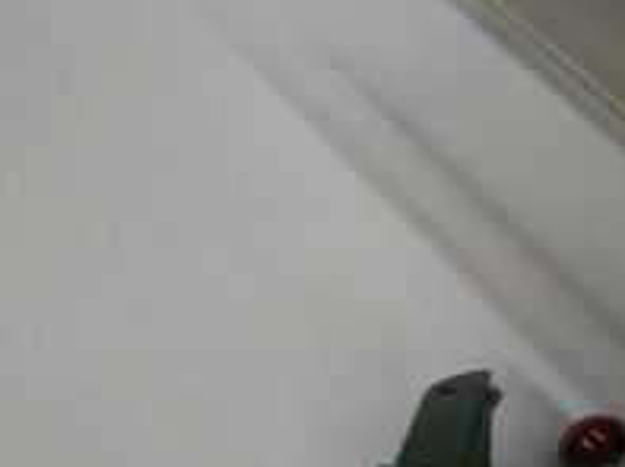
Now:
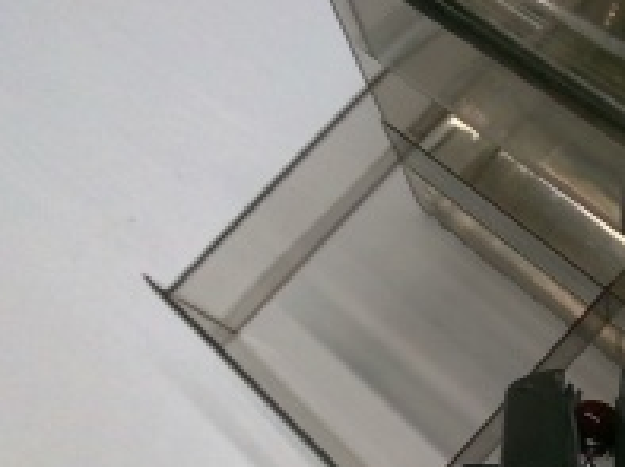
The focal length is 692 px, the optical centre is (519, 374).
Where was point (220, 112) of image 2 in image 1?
out of view
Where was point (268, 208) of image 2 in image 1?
out of view
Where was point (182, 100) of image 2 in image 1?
out of view
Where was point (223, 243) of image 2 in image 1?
out of view
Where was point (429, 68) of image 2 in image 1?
out of view
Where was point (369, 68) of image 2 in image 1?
out of view
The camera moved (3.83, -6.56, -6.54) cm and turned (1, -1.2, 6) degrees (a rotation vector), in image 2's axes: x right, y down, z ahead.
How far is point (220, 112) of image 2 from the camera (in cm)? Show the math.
In image 1: out of view, so can't triangulate
Depth by eye ≈ 24.3 cm
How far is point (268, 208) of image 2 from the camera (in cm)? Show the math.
In image 1: out of view, so can't triangulate
Depth by eye ≈ 15.7 cm
